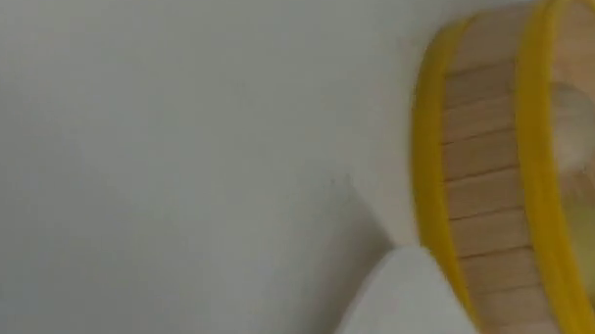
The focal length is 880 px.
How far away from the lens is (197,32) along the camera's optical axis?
0.30 meters

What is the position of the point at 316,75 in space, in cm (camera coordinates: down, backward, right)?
(-3.8, -36.5, 0.8)

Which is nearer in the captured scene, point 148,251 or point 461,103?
point 148,251

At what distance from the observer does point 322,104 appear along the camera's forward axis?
14.39 inches

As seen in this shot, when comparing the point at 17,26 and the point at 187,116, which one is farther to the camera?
the point at 187,116

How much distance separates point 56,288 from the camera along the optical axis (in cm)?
23.4

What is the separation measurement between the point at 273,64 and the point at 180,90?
0.06m

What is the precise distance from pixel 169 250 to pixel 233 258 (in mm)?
32

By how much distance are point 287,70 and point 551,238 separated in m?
0.14

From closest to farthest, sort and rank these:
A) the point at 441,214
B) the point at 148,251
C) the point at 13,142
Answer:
the point at 13,142 → the point at 148,251 → the point at 441,214

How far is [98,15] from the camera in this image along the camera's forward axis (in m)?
0.26

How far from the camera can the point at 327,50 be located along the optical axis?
0.38 m

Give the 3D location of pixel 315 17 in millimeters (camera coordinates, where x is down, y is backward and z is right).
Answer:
(-63, -373, 7)

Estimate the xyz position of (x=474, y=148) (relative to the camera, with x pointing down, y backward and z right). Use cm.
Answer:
(-0.8, -39.6, 8.0)

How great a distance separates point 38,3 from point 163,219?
73mm

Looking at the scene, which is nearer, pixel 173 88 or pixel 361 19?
pixel 173 88

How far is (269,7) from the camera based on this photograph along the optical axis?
342mm

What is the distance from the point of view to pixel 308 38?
0.36 metres

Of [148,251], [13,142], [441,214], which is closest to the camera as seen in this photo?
[13,142]

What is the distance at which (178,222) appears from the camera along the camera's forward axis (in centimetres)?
27.8

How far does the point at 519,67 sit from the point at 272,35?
12.2 centimetres

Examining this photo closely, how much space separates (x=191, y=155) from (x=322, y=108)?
90 millimetres

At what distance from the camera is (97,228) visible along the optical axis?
249mm
